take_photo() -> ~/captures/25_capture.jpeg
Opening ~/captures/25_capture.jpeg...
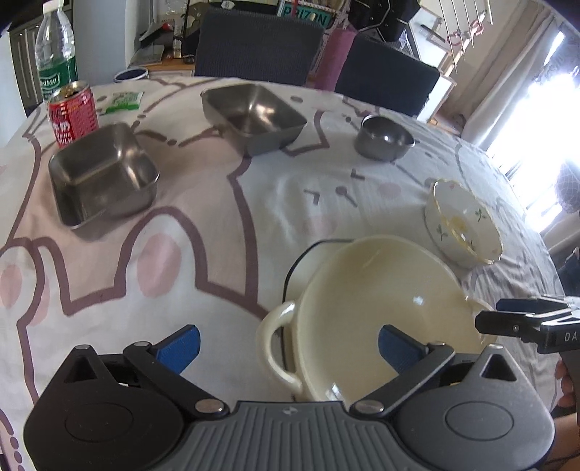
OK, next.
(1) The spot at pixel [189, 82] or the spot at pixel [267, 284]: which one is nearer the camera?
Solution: The spot at pixel [267, 284]
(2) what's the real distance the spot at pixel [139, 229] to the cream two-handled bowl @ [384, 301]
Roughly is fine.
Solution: 10 in
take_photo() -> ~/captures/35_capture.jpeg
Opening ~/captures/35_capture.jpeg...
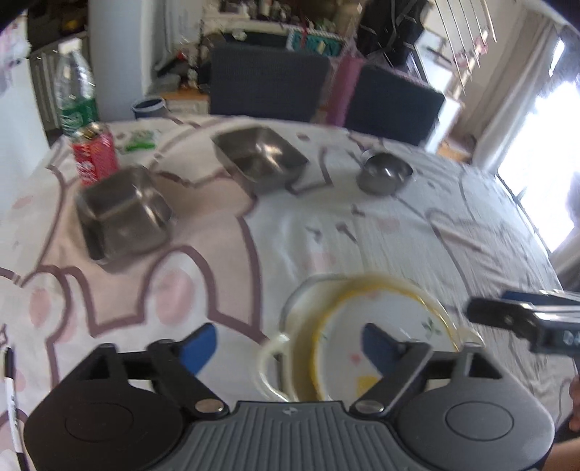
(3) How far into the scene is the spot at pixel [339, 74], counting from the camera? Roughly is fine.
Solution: 61 in
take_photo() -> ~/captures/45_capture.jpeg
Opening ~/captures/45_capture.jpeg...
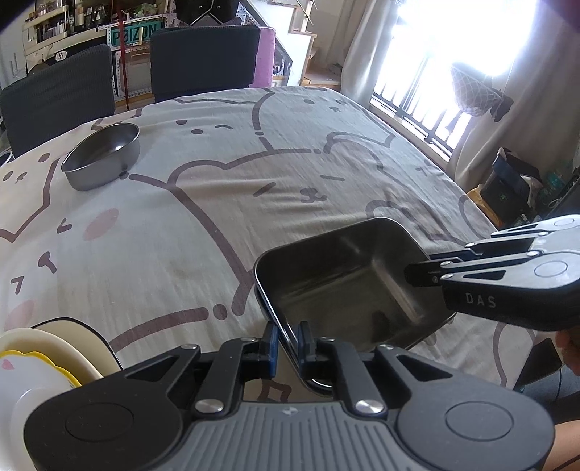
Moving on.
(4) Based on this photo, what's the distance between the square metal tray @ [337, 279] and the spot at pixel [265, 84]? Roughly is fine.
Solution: 77 in
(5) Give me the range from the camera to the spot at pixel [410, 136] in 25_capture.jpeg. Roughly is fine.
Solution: 16 in
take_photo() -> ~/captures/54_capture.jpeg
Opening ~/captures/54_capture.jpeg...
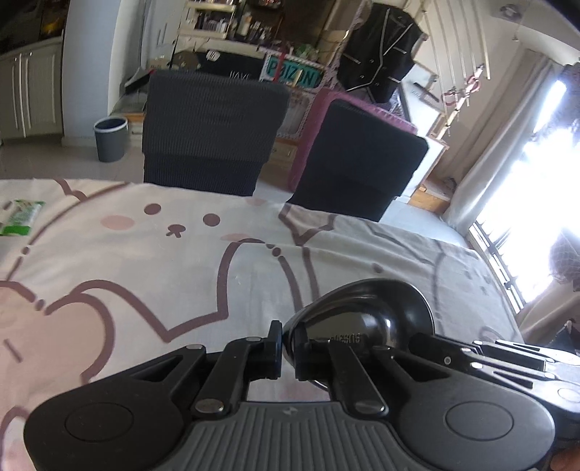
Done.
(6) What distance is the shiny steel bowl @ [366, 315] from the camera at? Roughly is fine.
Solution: 8 in
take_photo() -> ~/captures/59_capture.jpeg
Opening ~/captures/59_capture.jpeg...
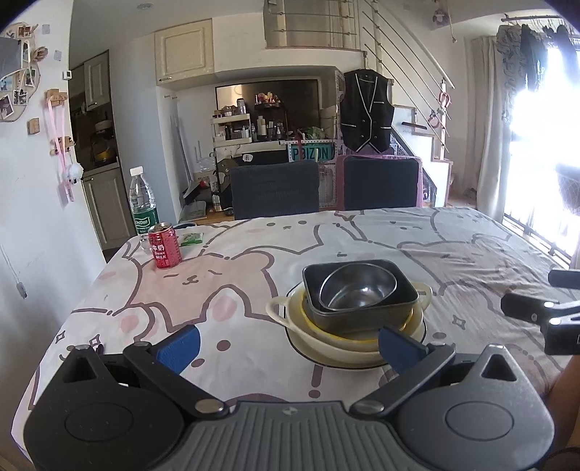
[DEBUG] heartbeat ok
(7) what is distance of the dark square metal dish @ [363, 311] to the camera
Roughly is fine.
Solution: 11 in
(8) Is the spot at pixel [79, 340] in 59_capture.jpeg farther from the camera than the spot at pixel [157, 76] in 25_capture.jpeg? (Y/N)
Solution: N
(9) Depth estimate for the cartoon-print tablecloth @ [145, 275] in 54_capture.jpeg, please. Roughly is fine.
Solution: 11 in
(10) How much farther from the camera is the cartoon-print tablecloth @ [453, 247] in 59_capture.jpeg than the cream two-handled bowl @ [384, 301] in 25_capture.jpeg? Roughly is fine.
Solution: 14 in
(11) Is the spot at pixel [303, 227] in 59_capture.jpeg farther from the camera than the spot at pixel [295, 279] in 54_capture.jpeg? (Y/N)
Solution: Y
